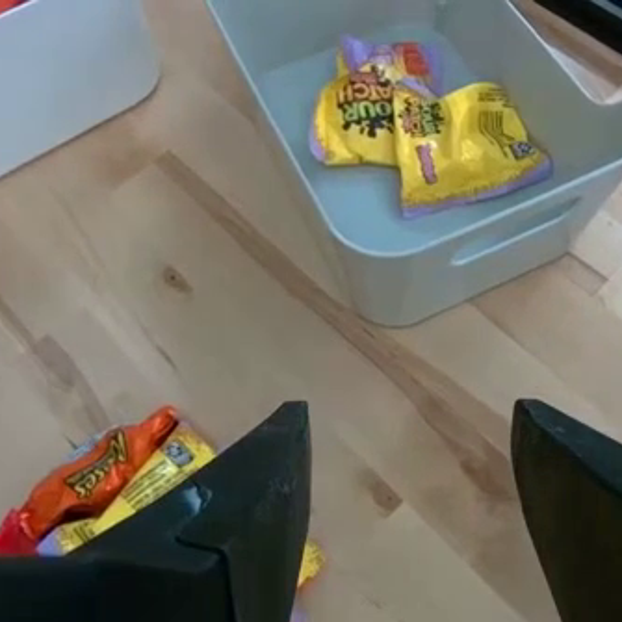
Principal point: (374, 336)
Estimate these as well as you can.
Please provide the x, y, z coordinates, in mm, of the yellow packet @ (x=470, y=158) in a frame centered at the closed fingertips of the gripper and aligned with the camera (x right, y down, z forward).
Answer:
(39, -103, 187)
